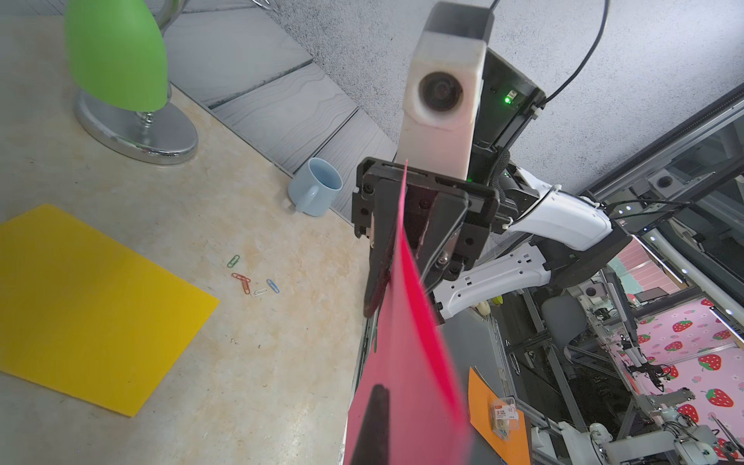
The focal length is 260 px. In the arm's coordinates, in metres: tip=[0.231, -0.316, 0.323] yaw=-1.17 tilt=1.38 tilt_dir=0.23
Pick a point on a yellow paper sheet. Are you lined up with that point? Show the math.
Yellow paper sheet: pixel (88, 306)
Spot straight below the gripper: below the picture
Error right in the picture ≈ -0.160 m
Error up in the picture ≈ 0.132 m
Picture right, in the arm's axes = (cos(yaw), sin(yaw)) = (cos(-1.17), sin(-1.17)) = (0.390, -0.921)
Picture up, in the arm's axes = (-sin(yaw), cos(yaw)) = (0.921, 0.390)
Move = error right × picture right + error up × picture up = -0.160 × (0.390, -0.921) + 0.132 × (0.921, 0.390) = (0.059, 0.199) m
Goal = tip + move = (0.231, -0.316) + (0.059, 0.199) = (0.290, -0.117) m
Length of the move = √(0.059² + 0.199²) = 0.208 m
Lined up (within 0.02 m)? 0.208 ≥ 0.02, so no
